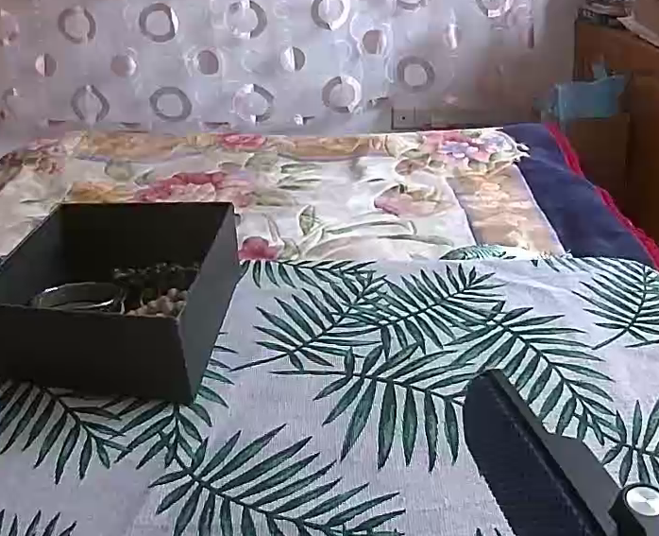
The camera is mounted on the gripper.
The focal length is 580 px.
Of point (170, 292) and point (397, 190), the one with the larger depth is point (397, 190).
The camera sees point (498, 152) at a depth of 1368 millimetres.
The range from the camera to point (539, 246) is 984 millimetres.
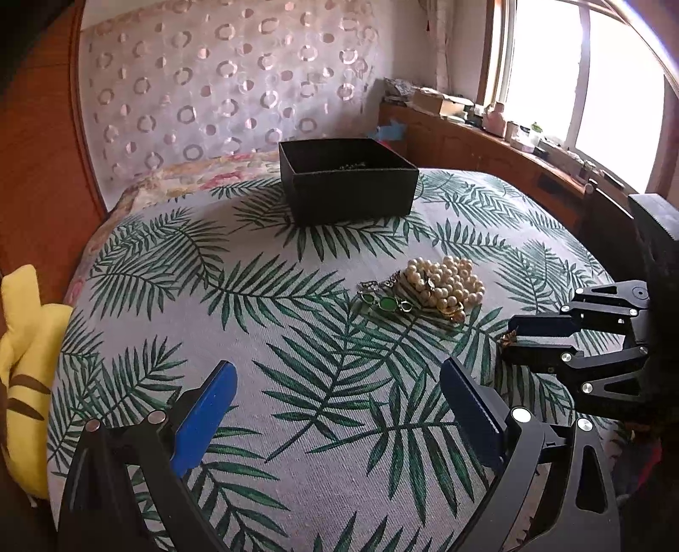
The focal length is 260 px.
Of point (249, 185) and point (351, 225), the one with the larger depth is point (249, 185).
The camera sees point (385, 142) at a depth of 1690 millimetres.
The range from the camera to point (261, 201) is 288 millimetres.
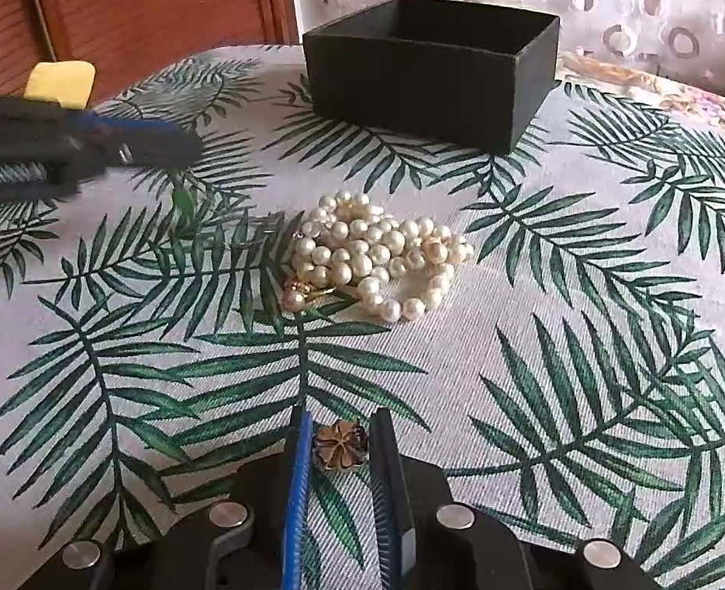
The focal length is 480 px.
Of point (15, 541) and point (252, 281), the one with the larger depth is point (252, 281).
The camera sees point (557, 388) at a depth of 141 millimetres.
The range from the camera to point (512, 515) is 115 millimetres.
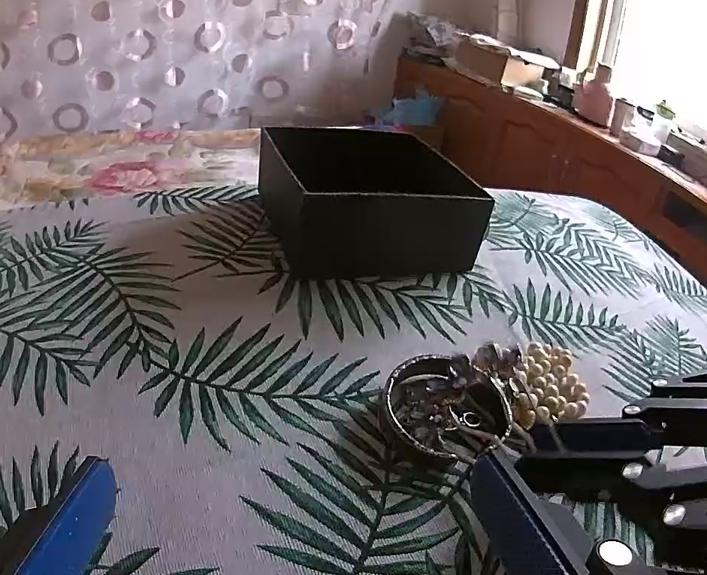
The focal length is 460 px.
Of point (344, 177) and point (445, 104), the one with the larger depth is point (445, 104).
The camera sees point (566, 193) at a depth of 1499 millimetres.
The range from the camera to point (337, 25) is 1965 millimetres.
